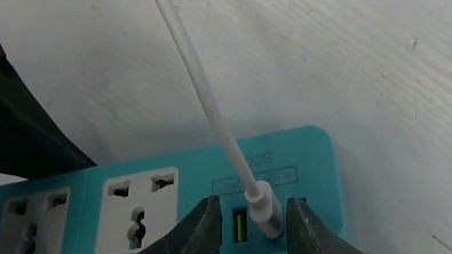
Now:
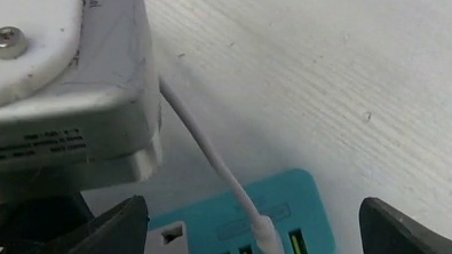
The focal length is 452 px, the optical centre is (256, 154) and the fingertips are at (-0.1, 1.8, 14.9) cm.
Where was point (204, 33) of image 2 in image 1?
out of view
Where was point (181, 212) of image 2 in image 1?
[174, 157]
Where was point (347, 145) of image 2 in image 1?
[386, 78]
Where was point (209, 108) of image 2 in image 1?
[228, 34]
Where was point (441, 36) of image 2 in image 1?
out of view
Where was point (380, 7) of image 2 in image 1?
out of view
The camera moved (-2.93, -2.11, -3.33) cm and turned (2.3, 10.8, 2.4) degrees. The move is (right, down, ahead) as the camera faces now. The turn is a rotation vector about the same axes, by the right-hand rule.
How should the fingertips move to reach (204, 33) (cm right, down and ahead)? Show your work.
Same point in image 1: out of view, so can't triangulate
Estimated depth ≈ 23.5 cm
Right of the camera = (x − centre x) × depth / focal length = (204 − 256) × 23.5 / 452 = -2.7 cm
Down from the camera = (y − centre y) × depth / focal length = (33 − 154) × 23.5 / 452 = -6.3 cm
Offset = (right, down, depth) − fingertips = (-2.7, -6.3, 23.5) − (-0.1, 1.8, 14.9) = (-2.6, -8.1, 8.6) cm
Between the fingers? no
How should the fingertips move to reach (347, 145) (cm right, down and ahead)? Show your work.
Same point in image 1: (386, 78)
Lens distortion: small
With the camera's turn undone = (386, 78) rotated by (-2.3, -10.8, -2.4) degrees = (294, 95)
Parallax in x = 294 − 347 = -53 px
Pixels from centre = 294 − 256 = 38 px
Depth = (focal length × move right − pixels from centre × move ahead) / parallax = (452 × (-2.93) − 38 × (-3.33)) / (-53) = (-1324.36 − (-126.54)) / (-53) = -1197.82 / (-53) = 22.6 cm
Right of the camera = (x − centre x) × depth / focal length = (347 − 256) × 22.6 / 452 = 4.5 cm
Down from the camera = (y − centre y) × depth / focal length = (145 − 154) × 22.6 / 452 = -0.5 cm
Offset = (right, down, depth) − fingertips = (4.5, -0.5, 22.6) − (-0.1, 1.8, 14.9) = (4.6, -2.3, 7.7) cm
Between the fingers? no
